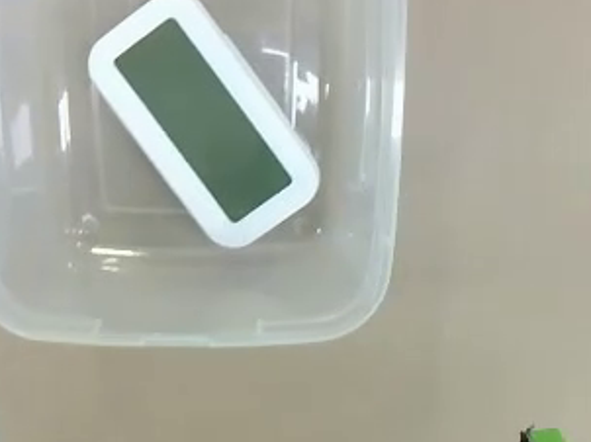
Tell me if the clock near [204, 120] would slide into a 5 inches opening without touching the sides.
yes
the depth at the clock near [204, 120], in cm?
Approximately 36 centimetres.
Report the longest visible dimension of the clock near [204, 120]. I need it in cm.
Best guess, 14 centimetres.
